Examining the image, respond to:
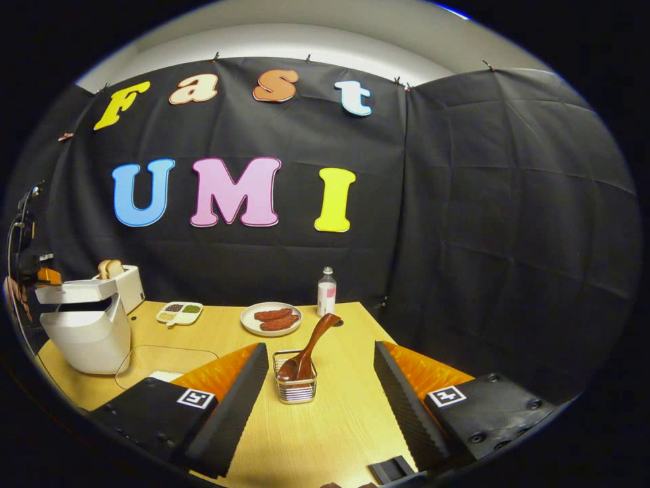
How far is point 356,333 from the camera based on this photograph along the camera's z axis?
1.977ft

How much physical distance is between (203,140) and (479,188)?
1.119 meters

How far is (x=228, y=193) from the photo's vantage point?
30.05 inches

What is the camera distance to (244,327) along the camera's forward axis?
600 millimetres

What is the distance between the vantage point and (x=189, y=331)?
517mm

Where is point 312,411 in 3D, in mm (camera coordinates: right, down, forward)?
(-22, 356, 290)

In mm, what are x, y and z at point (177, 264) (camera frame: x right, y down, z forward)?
(-602, 91, 734)

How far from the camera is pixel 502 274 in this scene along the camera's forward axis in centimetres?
58.4

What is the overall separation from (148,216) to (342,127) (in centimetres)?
95.2

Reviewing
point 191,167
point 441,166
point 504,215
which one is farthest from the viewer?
point 441,166

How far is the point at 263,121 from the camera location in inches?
29.59

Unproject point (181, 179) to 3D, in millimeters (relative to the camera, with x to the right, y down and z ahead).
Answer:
(-560, -290, 684)

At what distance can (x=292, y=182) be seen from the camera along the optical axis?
0.842 meters

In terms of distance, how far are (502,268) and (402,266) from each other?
0.502 m

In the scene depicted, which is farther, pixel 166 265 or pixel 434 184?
pixel 434 184

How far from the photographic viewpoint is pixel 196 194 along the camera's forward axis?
71.9 cm

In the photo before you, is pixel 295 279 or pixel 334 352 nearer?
pixel 334 352

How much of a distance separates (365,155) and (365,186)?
0.572 feet

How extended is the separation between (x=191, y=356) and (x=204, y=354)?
3.7 cm

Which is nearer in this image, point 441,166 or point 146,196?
point 146,196

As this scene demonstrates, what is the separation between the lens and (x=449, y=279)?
2.571 ft

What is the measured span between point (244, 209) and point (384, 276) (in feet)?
2.474

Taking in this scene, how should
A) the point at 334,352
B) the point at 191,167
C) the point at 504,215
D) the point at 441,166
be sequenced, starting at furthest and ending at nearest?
1. the point at 441,166
2. the point at 191,167
3. the point at 504,215
4. the point at 334,352
